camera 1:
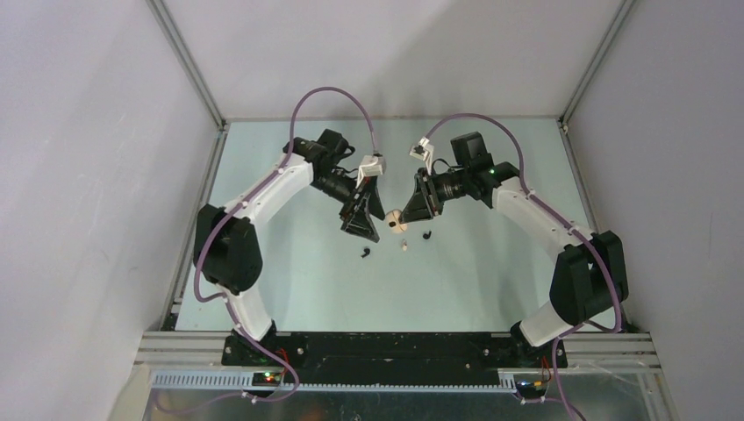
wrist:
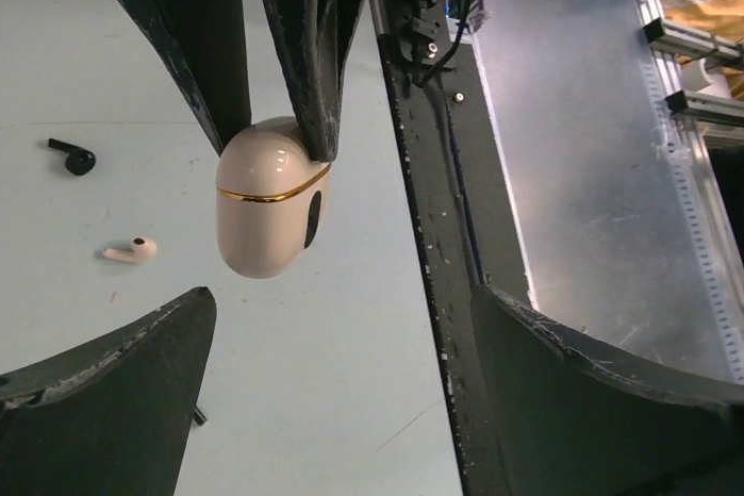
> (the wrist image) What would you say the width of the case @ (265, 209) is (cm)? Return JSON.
{"answer_cm": 3.1}
